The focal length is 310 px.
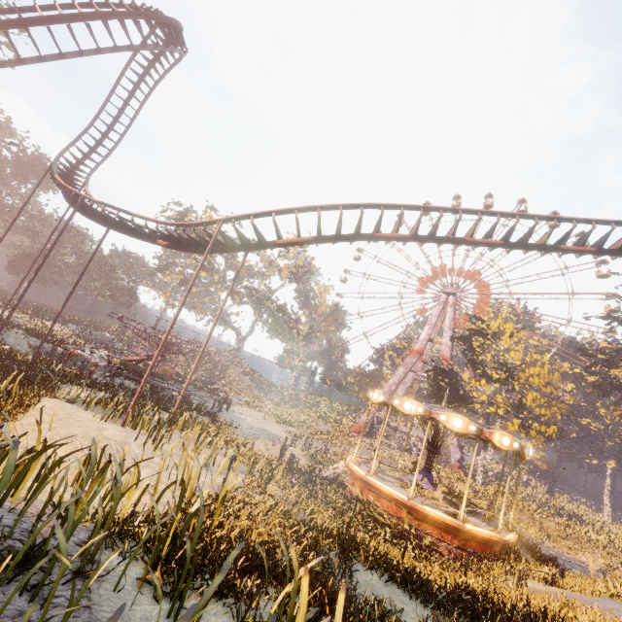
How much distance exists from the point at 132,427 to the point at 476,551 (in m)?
14.1

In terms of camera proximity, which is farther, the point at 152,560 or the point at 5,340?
the point at 5,340

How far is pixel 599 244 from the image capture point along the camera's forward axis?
48.8 feet

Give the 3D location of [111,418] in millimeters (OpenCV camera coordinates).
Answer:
(-8459, 4548, 13172)

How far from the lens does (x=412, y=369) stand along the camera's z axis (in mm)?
55250

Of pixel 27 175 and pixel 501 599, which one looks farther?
pixel 27 175

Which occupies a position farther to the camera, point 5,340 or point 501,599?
point 5,340

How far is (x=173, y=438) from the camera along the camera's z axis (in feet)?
39.3

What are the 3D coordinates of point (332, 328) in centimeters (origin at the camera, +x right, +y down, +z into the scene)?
(433, 356, 6153)

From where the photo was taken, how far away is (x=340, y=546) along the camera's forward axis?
733 cm

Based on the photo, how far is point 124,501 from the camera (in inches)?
266

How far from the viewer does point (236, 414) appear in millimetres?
26203

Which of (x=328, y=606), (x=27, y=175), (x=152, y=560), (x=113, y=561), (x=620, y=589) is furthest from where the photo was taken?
(x=27, y=175)

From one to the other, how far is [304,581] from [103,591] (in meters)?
2.08

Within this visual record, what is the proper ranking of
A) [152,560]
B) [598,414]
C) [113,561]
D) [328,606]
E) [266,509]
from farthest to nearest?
[598,414]
[266,509]
[328,606]
[113,561]
[152,560]

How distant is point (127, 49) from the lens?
57.1 ft

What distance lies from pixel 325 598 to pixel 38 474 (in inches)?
180

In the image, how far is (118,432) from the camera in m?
9.90

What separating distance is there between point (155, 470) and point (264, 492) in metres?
3.03

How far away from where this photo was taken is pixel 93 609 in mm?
2898

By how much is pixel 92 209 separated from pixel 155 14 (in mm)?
11683

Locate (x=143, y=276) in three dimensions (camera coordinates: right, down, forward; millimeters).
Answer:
(-39318, -8092, 72938)

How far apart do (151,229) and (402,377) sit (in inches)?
1670
